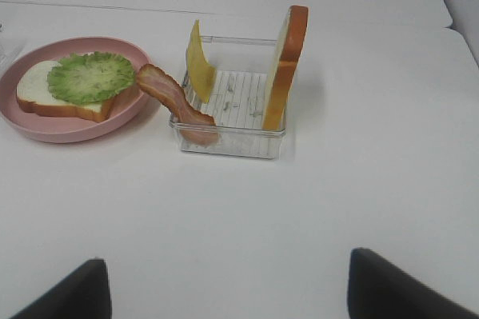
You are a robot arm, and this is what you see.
fingertips to the bacon, full move in tool frame pls
6.9 centimetres to the left; 1.2 centimetres up; 35.6 centimetres forward

Is the slice located at 289,43 on the gripper's line, within 4 centimetres? (yes/no)
No

From the tips of the fingers, how far forward along the approach axis is the slice located at 289,43?
Approx. 34.5 centimetres

